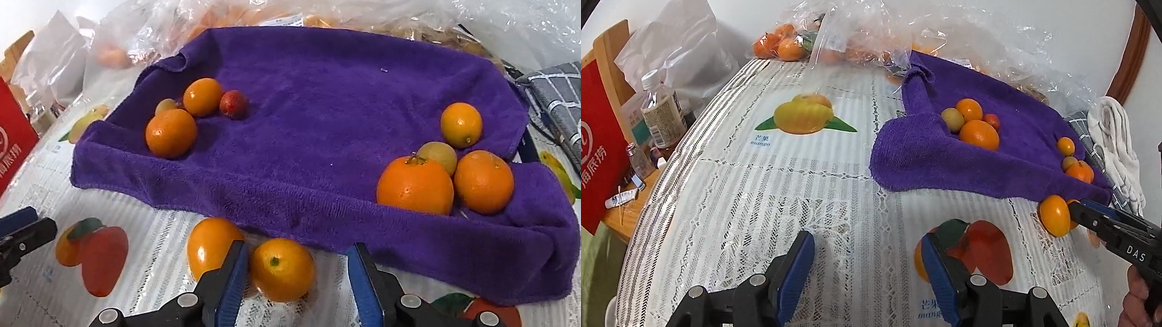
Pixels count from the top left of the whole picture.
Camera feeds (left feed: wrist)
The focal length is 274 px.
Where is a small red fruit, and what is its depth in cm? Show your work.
Pixel: (233, 102)
Edges: (229, 117), (238, 90)
Size in pixels = √((238 − 229)² + (117 − 90)²) = 28 px
Real size ≈ 2.2 cm
Distance from the camera = focal length × real size / size in pixels = 274 × 2.2 / 28 = 21.5 cm
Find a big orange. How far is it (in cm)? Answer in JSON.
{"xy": [415, 184], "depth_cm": 12.4}
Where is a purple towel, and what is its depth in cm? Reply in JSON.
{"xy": [313, 90], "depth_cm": 23.3}
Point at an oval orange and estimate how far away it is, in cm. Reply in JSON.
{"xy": [208, 245], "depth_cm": 12.2}
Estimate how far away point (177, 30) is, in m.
0.282
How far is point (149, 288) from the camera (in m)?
0.135
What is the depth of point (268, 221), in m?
0.142
